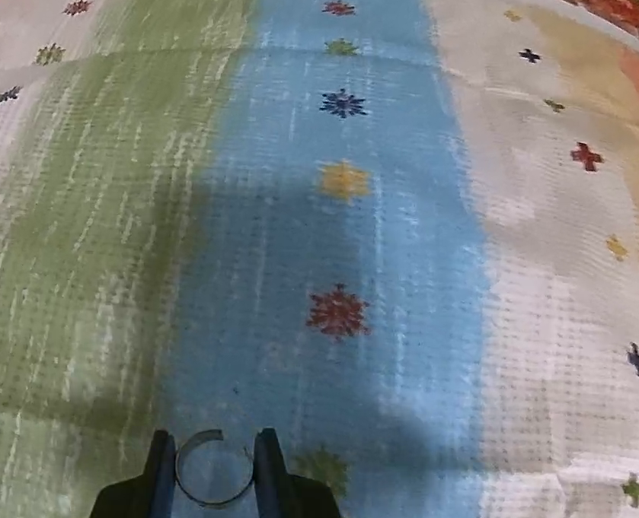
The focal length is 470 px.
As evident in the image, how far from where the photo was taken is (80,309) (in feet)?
0.53

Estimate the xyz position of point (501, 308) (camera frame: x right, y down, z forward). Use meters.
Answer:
(0.075, 0.017, 0.181)

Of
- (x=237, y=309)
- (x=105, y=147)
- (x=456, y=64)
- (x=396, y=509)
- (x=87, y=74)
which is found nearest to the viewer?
(x=396, y=509)

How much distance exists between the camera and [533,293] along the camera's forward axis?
186mm

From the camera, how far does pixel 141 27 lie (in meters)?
0.26

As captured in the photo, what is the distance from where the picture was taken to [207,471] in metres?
0.14

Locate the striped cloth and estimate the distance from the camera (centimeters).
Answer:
(369, 238), 19.0 centimeters

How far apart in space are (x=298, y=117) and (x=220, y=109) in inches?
1.51

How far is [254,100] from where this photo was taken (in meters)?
0.23

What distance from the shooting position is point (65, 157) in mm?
200

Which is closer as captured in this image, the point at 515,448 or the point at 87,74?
the point at 515,448

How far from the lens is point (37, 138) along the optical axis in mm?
206

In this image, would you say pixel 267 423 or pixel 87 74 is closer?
pixel 267 423

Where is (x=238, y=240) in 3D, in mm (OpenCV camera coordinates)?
(-32, -7, 183)

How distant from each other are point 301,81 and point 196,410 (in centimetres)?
17.9

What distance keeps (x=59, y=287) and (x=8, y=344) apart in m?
0.03

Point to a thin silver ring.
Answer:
[213,478]

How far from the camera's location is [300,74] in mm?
245

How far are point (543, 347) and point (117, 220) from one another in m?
0.18
